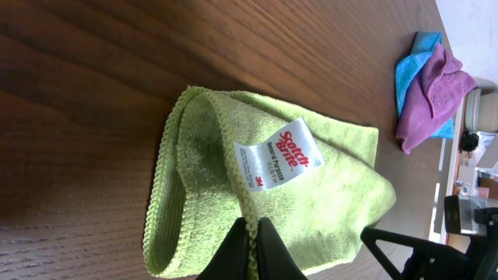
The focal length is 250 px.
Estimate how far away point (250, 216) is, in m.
0.085
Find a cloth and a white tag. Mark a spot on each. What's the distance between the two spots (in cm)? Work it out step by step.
Cloth: pixel (441, 85), depth ~ 41.4 cm
White tag: pixel (274, 160), depth ~ 13.8 cm
Difference in the image plane ~ 32.0 cm
Depth difference = 41.4 - 13.8 = 27.6 cm
Distance = sqrt(difference in the image plane**2 + depth difference**2) = sqrt(32.0**2 + 27.6**2) = 42.3 cm
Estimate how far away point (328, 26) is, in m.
0.232
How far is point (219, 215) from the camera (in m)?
0.144
